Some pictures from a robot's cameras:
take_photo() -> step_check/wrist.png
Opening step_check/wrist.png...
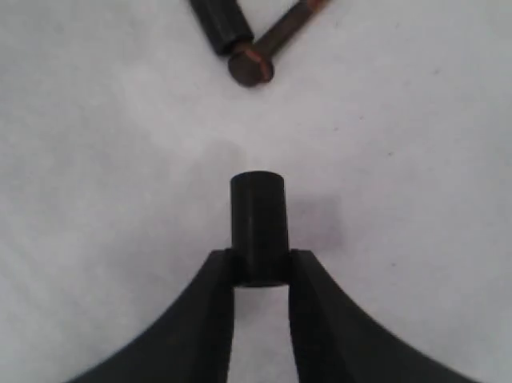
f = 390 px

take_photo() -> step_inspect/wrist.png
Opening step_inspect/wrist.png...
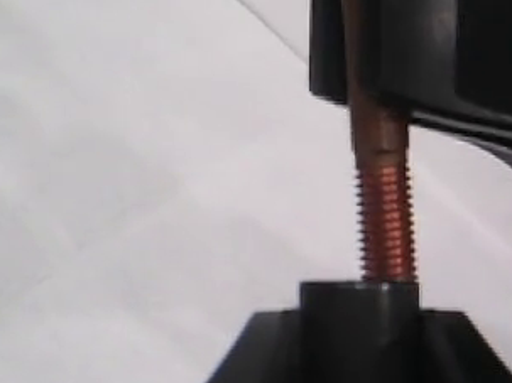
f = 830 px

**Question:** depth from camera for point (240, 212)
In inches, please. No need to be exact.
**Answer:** 24

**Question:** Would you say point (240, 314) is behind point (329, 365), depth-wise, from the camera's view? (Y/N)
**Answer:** Y

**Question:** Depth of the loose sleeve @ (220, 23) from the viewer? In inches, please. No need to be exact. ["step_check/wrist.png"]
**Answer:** 6

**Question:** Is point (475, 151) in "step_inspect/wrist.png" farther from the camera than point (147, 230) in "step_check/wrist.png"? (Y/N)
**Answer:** Y

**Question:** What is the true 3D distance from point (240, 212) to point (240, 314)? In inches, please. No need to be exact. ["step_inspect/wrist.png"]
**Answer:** 4

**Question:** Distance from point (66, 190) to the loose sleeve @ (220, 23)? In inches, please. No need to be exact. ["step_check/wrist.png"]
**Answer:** 3

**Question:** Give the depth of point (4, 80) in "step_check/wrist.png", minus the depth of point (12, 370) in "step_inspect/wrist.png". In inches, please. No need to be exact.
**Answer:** -11

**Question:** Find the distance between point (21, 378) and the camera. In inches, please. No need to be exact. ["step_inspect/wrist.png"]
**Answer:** 17

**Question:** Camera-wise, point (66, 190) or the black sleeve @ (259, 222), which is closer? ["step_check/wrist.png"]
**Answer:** black sleeve @ (259, 222)

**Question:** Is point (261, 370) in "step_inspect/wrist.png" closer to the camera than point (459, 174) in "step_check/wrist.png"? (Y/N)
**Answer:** Y

